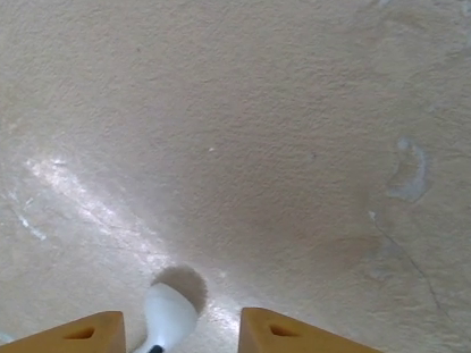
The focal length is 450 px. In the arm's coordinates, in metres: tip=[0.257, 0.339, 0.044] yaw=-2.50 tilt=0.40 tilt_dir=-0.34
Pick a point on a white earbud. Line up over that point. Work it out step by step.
White earbud: at (171, 316)
Going straight down, the gripper lands at: (209, 275)
Gap right in the image ≈ -0.009 m
Gap up in the image ≈ -0.011 m
Image right, in the arm's axes = (cos(yaw), sin(yaw)) = (cos(-2.50), sin(-2.50)) = (-0.801, -0.598)
Image up, in the arm's axes = (-sin(yaw), cos(yaw)) = (0.598, -0.801)
Move = gap right · image right + gap up · image up = -0.009 · (-0.801, -0.598) + (-0.011) · (0.598, -0.801) = (0.001, 0.014) m
Goal = tip + move = (0.257, 0.339) + (0.001, 0.014) = (0.258, 0.353) m
Distance to move = √(0.001² + 0.014²) = 0.014 m
Already lined up (within 0.02 m)? 0.014 < 0.02, so yes
